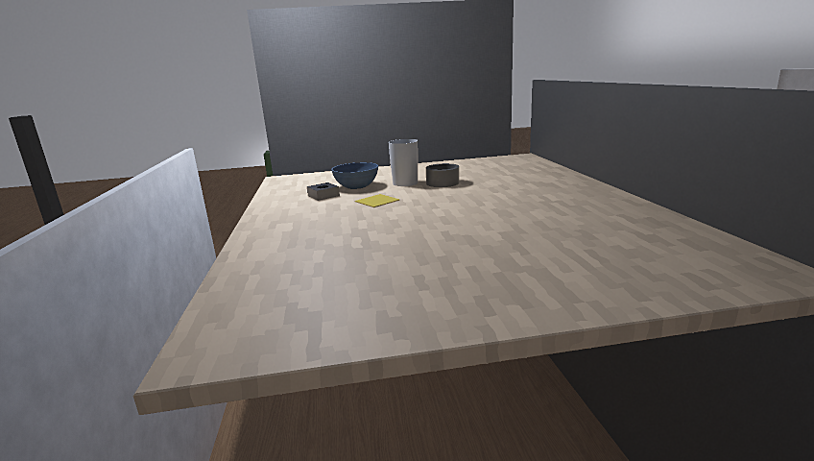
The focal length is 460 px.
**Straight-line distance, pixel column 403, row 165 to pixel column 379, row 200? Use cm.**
Around 16cm.

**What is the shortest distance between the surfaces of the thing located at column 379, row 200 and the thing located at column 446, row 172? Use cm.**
Around 15cm.

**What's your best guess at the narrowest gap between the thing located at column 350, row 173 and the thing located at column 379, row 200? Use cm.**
Around 8cm.

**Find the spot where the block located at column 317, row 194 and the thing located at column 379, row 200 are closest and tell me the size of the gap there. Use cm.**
Around 8cm.

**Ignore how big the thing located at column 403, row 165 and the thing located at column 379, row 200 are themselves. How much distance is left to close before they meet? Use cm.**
Around 10cm.

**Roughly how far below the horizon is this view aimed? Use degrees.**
Around 20°.

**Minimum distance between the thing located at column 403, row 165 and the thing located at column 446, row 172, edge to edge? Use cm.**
Around 2cm.

